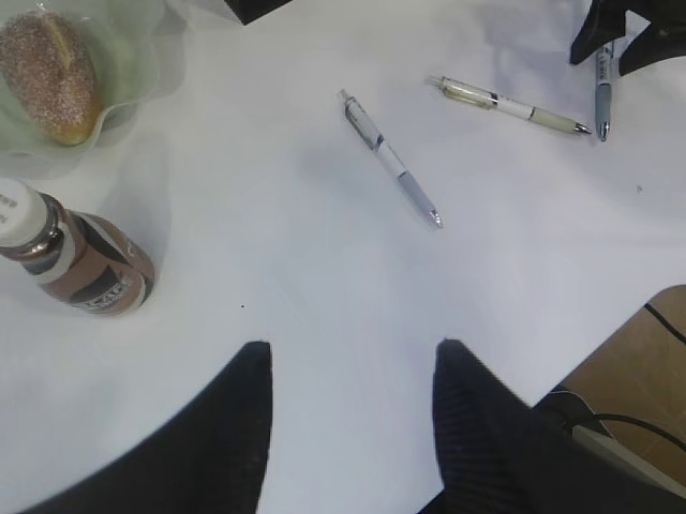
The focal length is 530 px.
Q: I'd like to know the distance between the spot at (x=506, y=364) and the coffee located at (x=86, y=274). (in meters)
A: Just about 0.300 meters.
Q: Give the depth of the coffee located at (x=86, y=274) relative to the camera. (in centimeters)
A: About 31.1 centimeters.
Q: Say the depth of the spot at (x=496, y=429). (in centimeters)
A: Roughly 8.2 centimeters from the viewpoint.
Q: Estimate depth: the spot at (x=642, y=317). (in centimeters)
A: The camera is 114.6 centimeters from the spot at (x=642, y=317).
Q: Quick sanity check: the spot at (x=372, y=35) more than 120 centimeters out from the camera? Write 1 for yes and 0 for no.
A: 0
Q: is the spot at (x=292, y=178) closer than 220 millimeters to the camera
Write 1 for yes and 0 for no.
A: 0
